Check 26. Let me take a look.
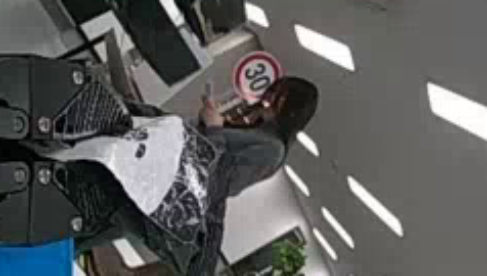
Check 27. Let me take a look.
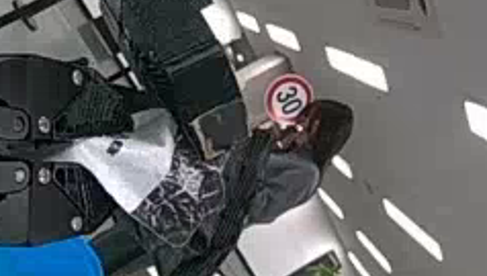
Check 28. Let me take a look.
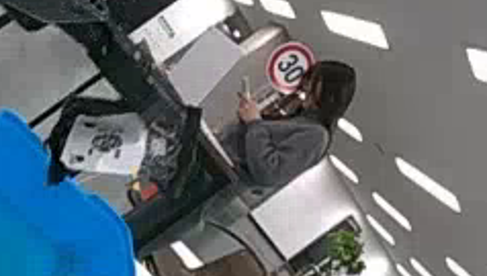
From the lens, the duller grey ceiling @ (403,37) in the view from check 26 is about 325 centimetres away.
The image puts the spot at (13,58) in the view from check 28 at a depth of 373 centimetres.
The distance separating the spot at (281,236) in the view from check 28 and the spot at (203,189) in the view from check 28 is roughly 599 centimetres.
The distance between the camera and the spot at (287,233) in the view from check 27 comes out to 771 centimetres.
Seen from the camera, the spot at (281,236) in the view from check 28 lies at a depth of 721 centimetres.
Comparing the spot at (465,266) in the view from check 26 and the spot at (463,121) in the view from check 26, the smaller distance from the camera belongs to the spot at (463,121) in the view from check 26.
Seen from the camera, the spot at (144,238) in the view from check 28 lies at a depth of 144 centimetres.
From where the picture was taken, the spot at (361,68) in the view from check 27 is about 432 centimetres away.
